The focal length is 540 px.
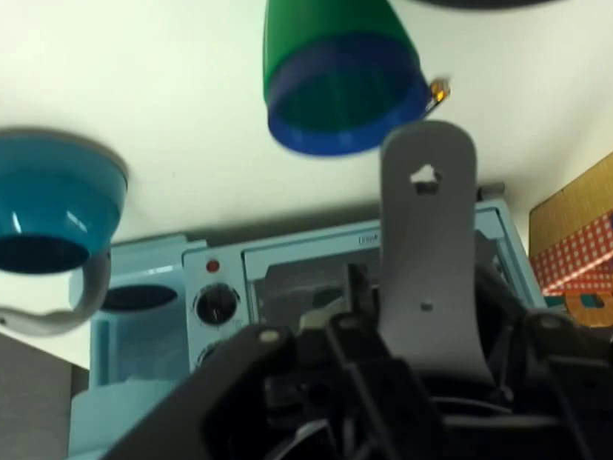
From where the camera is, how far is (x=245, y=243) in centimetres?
55.0

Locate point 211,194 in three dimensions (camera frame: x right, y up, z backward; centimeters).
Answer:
(-8.6, 3.2, -49.4)

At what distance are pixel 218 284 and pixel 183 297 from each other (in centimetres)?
6.2

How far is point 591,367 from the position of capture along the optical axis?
10.1 cm

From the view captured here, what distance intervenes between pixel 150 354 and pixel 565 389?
1.680ft

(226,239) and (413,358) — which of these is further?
(226,239)

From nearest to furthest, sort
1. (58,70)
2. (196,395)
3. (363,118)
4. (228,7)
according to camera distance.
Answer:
1. (196,395)
2. (363,118)
3. (228,7)
4. (58,70)

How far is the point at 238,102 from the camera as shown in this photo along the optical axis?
38.6 cm

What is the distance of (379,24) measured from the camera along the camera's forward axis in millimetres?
248

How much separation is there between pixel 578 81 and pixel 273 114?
295 mm

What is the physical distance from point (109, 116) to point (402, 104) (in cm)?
21.5

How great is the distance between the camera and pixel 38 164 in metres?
0.377

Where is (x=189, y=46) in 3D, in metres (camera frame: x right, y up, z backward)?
(-0.071, 0.112, -0.332)

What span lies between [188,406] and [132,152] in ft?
1.155

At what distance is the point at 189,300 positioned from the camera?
1.712 ft

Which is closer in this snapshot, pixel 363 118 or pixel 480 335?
pixel 480 335

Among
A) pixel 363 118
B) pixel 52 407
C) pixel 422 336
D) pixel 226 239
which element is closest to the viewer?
pixel 422 336

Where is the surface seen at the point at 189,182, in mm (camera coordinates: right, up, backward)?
(-101, 41, -470)

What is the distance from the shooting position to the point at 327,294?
1.745ft

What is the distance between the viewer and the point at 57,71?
33.5cm

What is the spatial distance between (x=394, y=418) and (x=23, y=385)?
1.495 metres

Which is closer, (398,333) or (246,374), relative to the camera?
(246,374)

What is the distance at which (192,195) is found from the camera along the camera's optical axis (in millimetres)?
488
